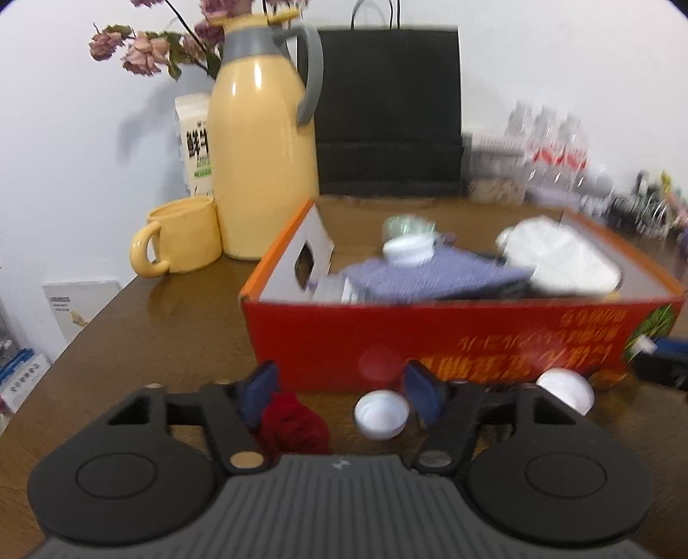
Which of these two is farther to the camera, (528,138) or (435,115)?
(528,138)

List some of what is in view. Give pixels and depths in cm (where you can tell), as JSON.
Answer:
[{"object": "white cap", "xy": [381, 415], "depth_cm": 16.9}, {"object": "purple cloth", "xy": [430, 280], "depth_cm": 18.4}, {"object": "red cardboard box", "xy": [452, 340], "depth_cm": 16.4}, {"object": "red fabric rose", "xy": [295, 424]}, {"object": "yellow thermos", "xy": [262, 168], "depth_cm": 33.8}]

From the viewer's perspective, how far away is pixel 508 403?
83 mm

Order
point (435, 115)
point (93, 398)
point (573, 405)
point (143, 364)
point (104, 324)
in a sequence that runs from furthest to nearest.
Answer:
1. point (435, 115)
2. point (104, 324)
3. point (143, 364)
4. point (93, 398)
5. point (573, 405)

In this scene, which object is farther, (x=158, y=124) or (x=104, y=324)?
(x=158, y=124)

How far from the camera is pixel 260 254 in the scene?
0.382 m

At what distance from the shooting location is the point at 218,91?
306mm

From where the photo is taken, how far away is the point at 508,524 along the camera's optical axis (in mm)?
38

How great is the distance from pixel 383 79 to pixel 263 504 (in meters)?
0.513

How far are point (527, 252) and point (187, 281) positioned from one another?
0.354 meters

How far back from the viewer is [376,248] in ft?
1.249

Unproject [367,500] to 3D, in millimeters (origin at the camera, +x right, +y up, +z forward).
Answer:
(4, -38, 48)

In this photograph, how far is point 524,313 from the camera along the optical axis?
0.153m

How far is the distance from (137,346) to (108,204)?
598mm

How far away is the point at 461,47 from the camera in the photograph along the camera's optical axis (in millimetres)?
451

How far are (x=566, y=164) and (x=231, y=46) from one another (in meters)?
0.614

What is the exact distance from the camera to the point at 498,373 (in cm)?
17.6

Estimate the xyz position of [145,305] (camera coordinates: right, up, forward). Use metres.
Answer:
(-0.215, -0.020, 0.306)
